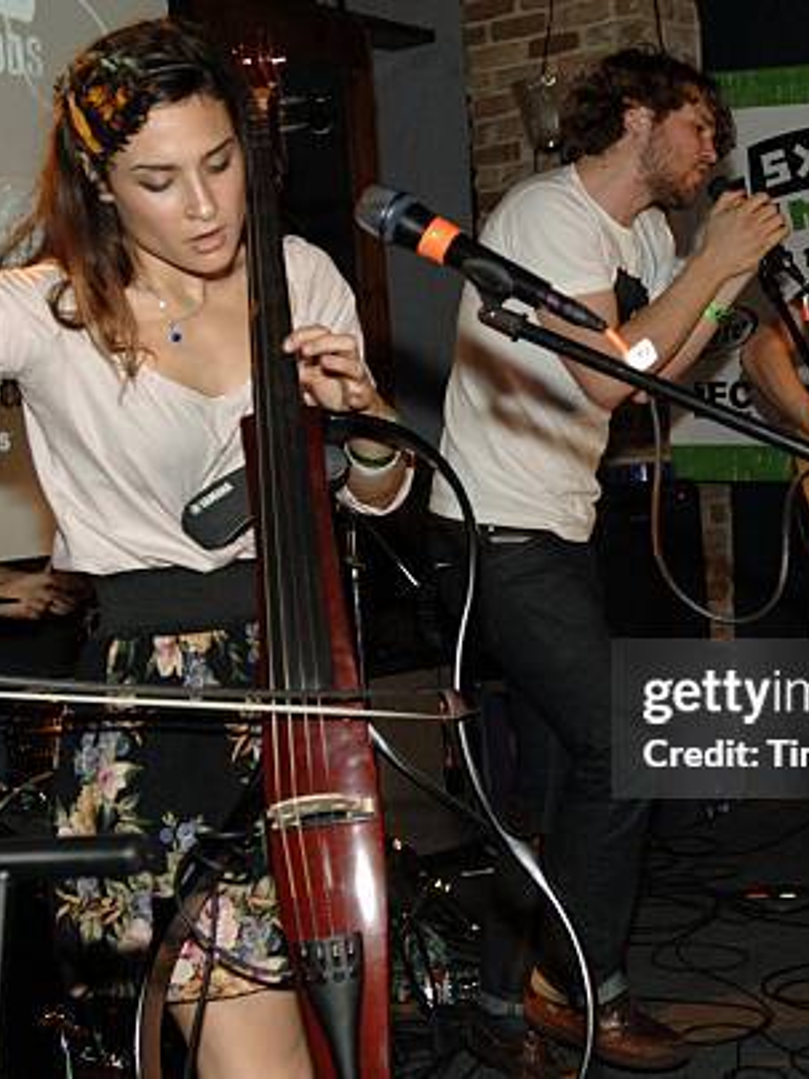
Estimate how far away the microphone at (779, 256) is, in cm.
319.5
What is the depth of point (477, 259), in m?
1.784
